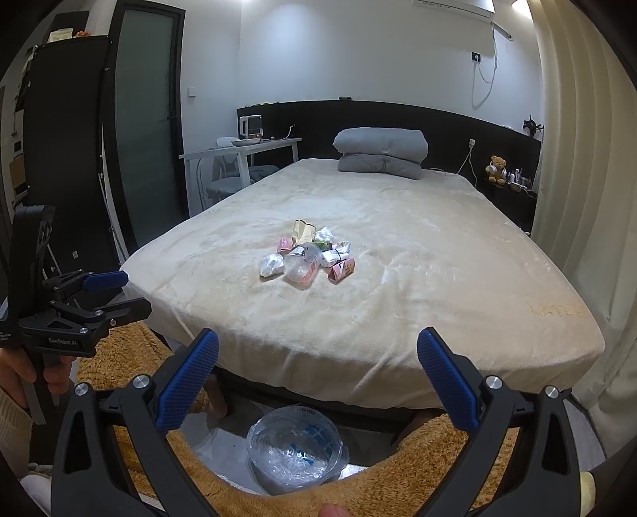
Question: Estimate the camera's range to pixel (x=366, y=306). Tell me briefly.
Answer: About 47.0 centimetres from the camera.

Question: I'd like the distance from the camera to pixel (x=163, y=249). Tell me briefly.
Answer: Roughly 64.6 centimetres.

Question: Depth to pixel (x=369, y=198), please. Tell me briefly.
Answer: Close to 105.8 centimetres.

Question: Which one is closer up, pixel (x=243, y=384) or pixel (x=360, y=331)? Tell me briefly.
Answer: Pixel (x=360, y=331) is in front.

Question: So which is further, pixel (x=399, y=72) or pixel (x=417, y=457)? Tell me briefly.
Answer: Pixel (x=399, y=72) is more distant.

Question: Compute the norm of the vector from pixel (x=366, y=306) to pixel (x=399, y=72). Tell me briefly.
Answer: Best guess: 216.0 centimetres.

